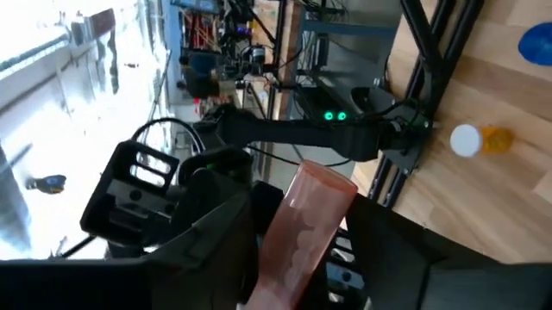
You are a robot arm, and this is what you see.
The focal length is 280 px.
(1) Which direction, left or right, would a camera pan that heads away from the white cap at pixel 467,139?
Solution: Left.
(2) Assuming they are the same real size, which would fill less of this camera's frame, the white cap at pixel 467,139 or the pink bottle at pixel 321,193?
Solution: The white cap.
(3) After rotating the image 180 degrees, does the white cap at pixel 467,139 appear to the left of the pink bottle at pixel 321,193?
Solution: Yes.
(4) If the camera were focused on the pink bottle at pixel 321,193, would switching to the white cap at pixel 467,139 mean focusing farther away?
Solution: Yes.
